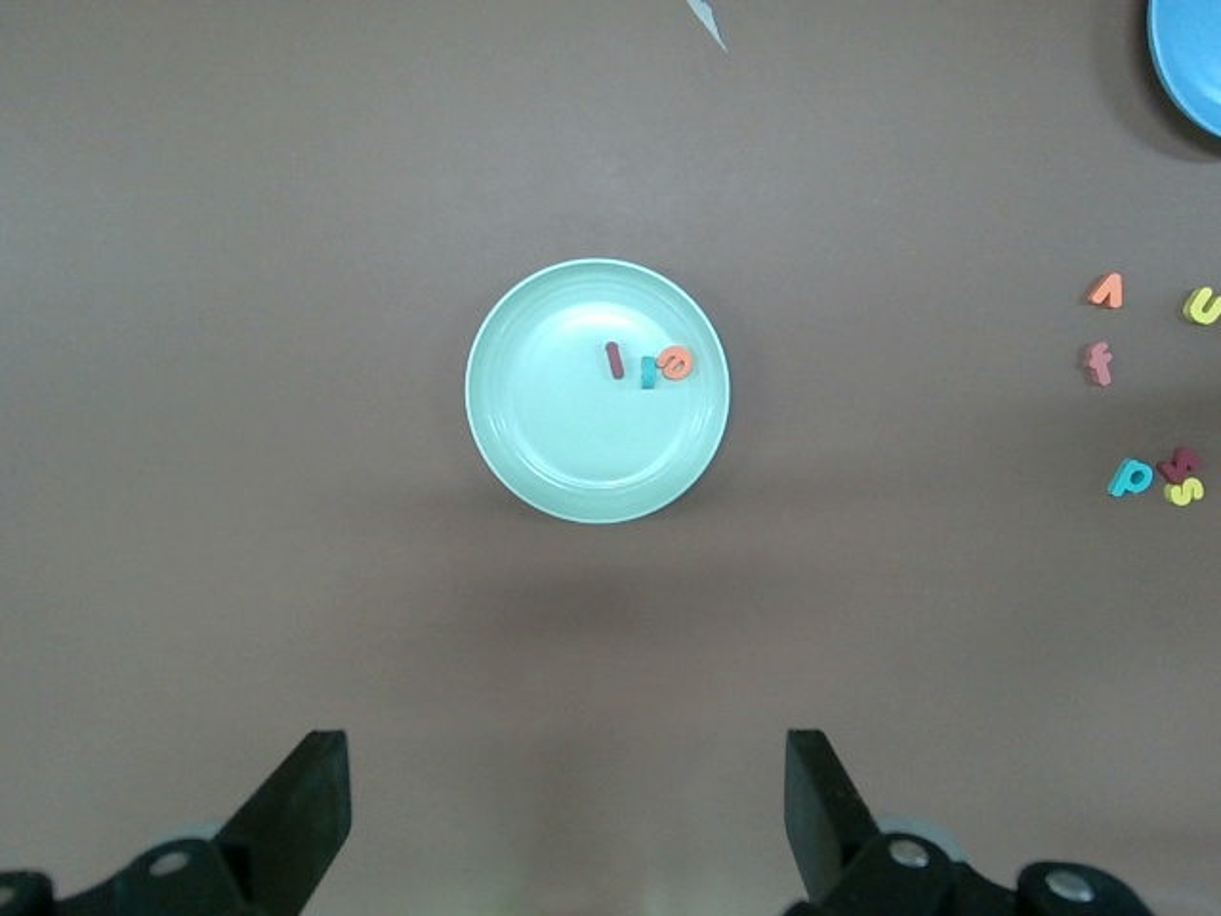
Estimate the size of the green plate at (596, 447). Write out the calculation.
Actual size ≈ 19.7 cm
Edge pixels: (466, 391), (729, 391)
Apparent size = 729 − 466 = 263 px
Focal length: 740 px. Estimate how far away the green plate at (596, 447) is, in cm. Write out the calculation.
Distance = focal length × actual size ÷ apparent size = 740 × 19.7 ÷ 263 = 55.4 cm
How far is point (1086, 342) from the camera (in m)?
0.56
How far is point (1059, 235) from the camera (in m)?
0.55
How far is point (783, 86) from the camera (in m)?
0.53
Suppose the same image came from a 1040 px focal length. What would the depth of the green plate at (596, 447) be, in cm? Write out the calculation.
Distance = focal length × actual size ÷ apparent size = 1040 × 19.7 ÷ 263 = 77.9 cm
